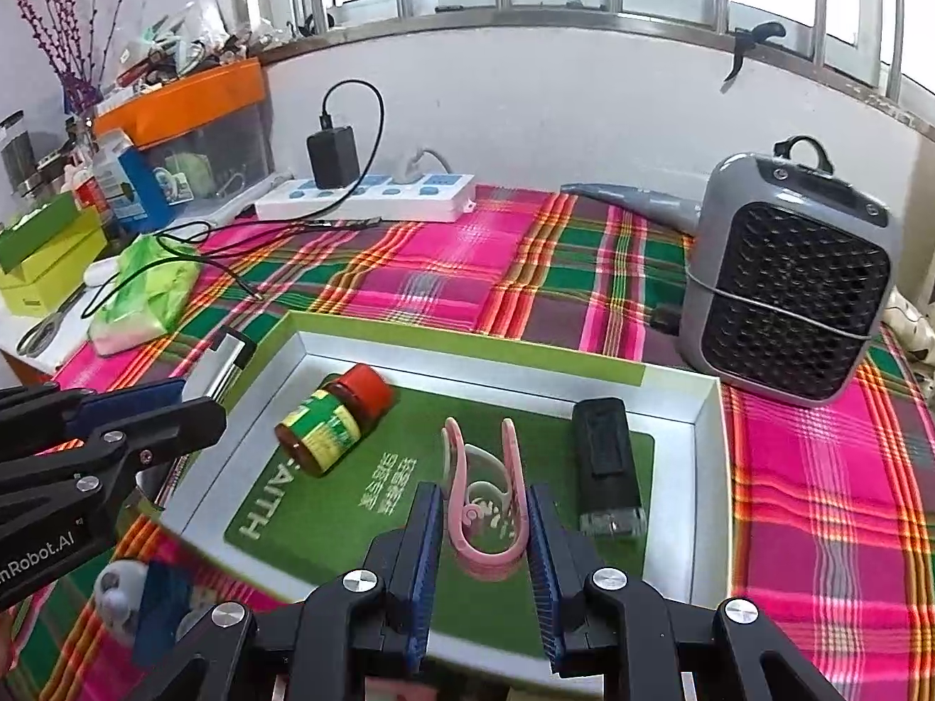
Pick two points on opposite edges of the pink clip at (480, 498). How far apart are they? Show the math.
True size ≈ 2.0 cm
Endpoints: (448, 500), (525, 497)
Apparent size = √((525 - 448)² + (500 - 497)²) = 77 px
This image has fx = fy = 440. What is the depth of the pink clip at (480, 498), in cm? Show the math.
Depth = focal length × true size / apparent size = 440 × 2.0 / 77 = 11.4 cm
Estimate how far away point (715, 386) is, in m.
0.186
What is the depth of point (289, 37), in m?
0.470
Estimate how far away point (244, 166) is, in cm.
55.5
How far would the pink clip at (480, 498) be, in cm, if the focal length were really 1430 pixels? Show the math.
Depth = focal length × true size / apparent size = 1430 × 2.0 / 77 = 37.1 cm
